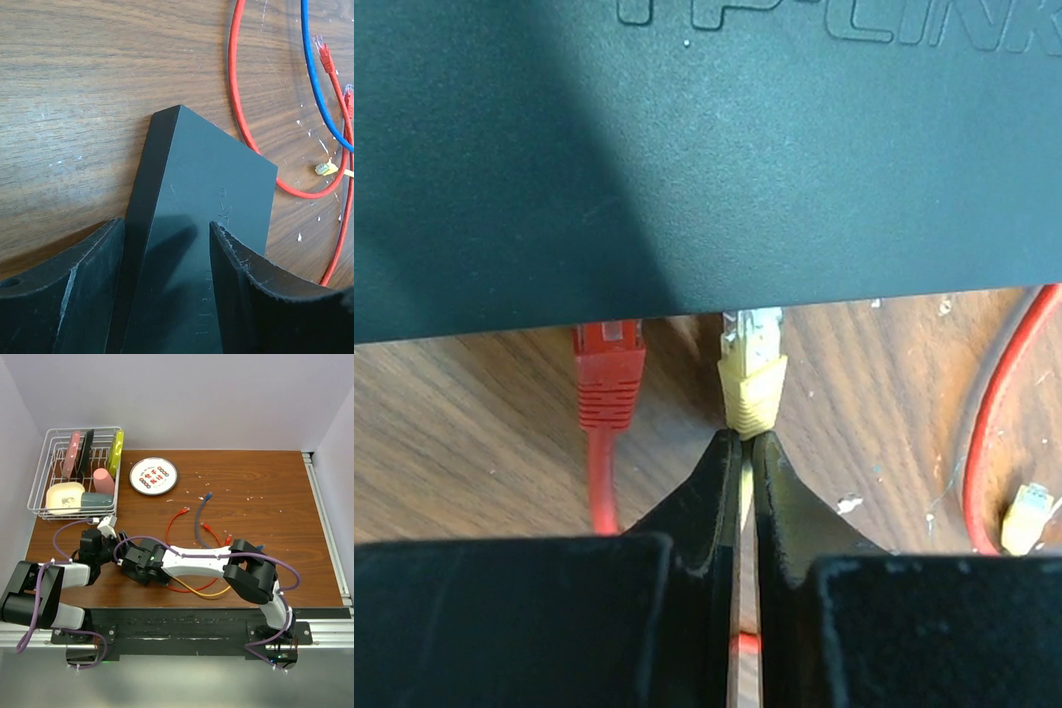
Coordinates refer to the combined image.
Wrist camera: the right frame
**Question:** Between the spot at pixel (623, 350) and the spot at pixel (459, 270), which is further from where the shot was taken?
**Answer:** spot at pixel (623, 350)

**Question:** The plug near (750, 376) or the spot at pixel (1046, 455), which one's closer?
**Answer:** plug near (750, 376)

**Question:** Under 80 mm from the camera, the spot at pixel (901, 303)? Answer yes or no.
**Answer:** No.

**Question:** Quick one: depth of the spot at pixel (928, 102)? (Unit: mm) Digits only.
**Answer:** 88

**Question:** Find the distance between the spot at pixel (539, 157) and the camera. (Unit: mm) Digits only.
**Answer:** 79

